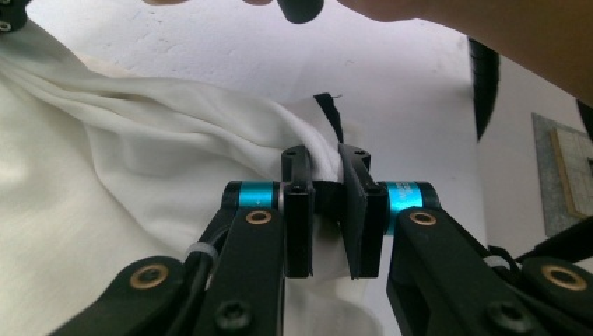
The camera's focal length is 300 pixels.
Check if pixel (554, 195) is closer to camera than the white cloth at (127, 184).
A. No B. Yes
A
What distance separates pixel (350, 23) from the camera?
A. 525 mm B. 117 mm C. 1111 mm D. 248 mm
D
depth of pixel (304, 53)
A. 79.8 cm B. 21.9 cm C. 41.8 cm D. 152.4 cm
B
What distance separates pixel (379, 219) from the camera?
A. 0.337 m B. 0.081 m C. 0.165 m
B
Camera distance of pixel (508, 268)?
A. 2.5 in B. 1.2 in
A
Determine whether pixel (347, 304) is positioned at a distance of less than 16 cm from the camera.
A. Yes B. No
A
